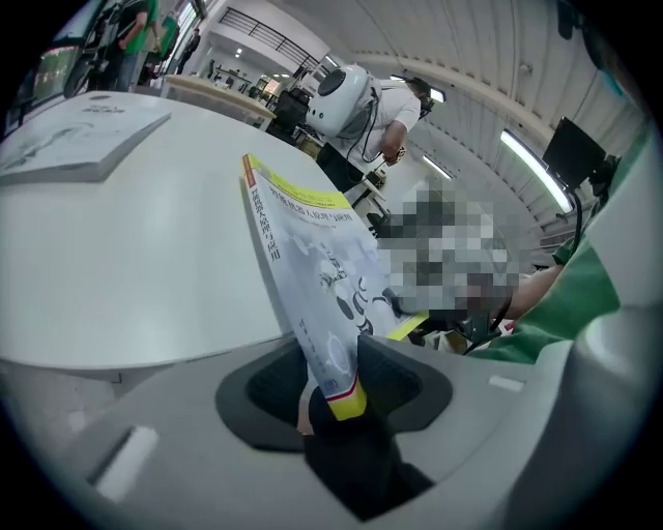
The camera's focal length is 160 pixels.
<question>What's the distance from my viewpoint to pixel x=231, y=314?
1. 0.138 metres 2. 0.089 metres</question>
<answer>2</answer>
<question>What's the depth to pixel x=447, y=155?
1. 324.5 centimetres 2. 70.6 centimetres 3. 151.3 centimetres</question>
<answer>1</answer>
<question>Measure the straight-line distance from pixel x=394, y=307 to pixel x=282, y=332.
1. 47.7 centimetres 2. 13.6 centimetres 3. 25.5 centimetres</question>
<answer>2</answer>
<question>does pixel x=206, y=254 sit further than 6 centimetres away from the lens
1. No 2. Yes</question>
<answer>2</answer>
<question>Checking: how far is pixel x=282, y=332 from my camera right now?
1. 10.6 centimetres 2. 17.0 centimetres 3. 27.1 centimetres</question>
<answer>1</answer>
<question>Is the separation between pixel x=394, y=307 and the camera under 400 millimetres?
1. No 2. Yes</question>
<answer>2</answer>
